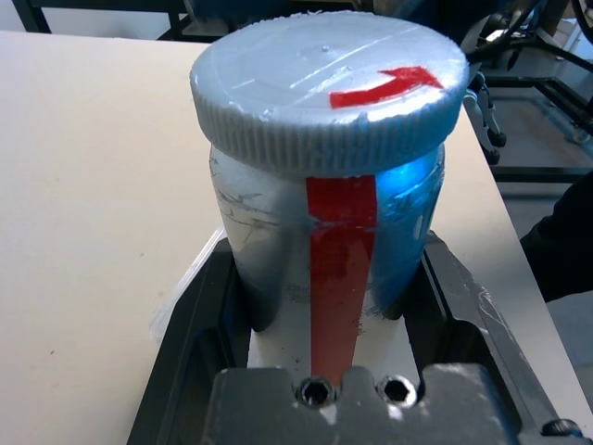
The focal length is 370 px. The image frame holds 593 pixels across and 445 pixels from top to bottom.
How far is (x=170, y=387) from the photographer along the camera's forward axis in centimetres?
7.4

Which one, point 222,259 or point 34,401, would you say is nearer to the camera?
point 222,259

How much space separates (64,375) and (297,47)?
208mm

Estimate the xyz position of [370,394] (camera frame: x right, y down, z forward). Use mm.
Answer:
(13, 31, 66)

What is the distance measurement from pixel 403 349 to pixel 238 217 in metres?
0.185

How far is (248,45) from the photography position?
84 mm

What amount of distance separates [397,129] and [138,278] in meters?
0.228

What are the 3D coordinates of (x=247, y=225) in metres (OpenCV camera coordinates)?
(-0.011, 0.000, 0.083)

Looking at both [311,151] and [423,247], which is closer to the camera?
[311,151]

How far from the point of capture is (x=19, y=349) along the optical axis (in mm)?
204

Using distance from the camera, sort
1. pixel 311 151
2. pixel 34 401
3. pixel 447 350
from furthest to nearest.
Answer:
pixel 34 401, pixel 447 350, pixel 311 151

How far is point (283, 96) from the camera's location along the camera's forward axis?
0.067 meters

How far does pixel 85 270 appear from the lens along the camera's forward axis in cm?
24.9

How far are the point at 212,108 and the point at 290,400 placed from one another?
5.5cm

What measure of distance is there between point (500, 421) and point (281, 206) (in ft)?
0.179

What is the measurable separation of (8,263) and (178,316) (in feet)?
0.748

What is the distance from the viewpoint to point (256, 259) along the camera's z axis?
0.293 feet

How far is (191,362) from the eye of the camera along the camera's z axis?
80 mm

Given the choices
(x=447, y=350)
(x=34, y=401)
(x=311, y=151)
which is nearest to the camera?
(x=311, y=151)

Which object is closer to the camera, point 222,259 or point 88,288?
point 222,259

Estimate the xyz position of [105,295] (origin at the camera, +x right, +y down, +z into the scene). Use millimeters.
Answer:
(-123, 46, 235)

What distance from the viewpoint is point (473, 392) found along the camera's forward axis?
6.7 cm

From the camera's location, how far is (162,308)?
0.231 m
